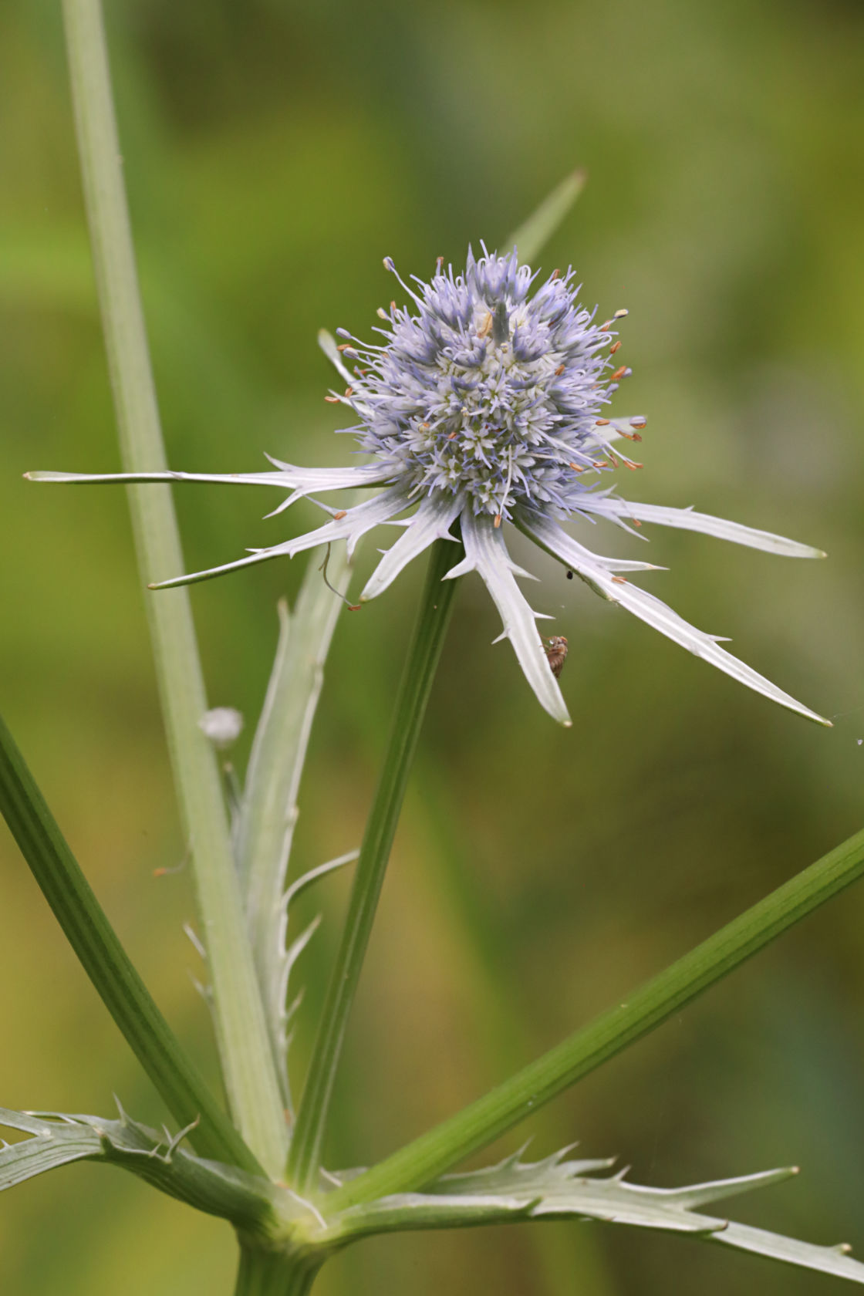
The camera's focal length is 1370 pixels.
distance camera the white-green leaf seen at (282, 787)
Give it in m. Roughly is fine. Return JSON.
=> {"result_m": 0.10}
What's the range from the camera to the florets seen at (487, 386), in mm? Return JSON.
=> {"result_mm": 80}
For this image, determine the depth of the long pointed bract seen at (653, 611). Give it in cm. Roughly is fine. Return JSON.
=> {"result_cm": 7}
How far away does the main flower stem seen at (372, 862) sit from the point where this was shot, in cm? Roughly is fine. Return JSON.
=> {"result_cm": 8}
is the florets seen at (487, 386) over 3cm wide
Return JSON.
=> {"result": false}
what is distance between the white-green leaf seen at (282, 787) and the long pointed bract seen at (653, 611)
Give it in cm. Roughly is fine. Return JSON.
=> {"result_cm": 3}
